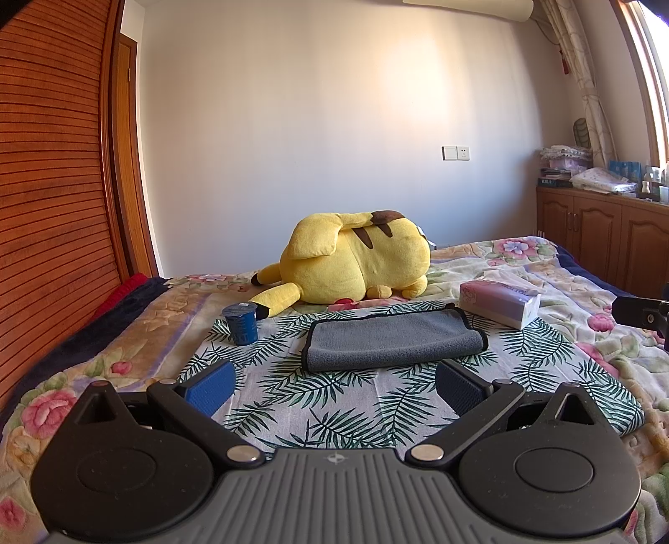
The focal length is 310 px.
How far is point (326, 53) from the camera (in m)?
1.384
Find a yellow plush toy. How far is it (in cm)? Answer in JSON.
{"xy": [356, 264], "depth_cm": 74.0}
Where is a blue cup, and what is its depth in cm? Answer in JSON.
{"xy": [241, 324], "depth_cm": 53.6}
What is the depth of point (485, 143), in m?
1.549
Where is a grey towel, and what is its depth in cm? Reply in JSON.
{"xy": [393, 339], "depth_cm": 50.8}
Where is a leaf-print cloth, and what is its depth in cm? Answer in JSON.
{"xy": [334, 401], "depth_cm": 38.4}
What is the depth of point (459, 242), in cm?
174.9
